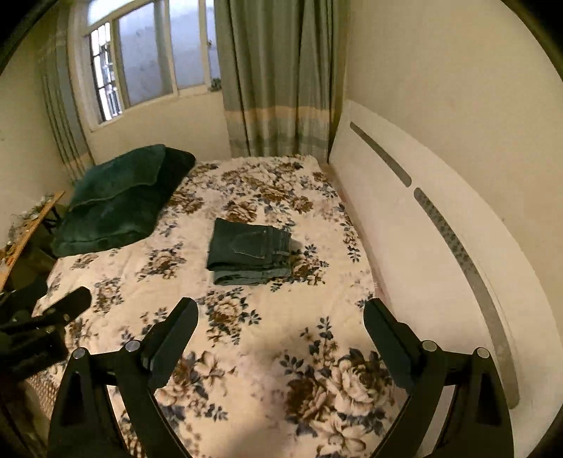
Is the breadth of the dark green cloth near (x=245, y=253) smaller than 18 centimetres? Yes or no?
No
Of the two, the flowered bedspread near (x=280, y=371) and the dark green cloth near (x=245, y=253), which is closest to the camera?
The flowered bedspread
